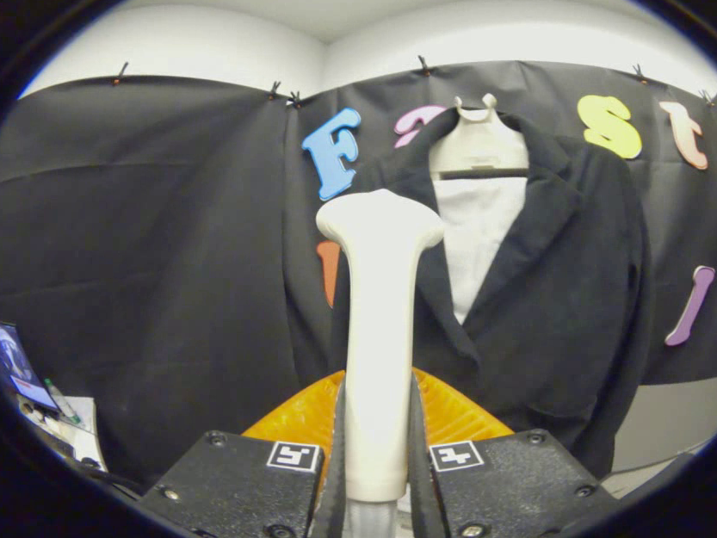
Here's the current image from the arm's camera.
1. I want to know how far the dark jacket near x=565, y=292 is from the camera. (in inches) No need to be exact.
9 inches
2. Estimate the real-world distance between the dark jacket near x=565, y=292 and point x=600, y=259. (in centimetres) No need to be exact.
6 centimetres
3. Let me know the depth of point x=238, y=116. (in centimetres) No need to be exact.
79 centimetres
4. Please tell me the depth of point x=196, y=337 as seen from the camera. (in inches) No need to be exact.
29 inches
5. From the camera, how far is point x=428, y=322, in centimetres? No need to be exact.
33 centimetres
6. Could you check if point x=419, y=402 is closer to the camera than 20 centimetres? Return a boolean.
true
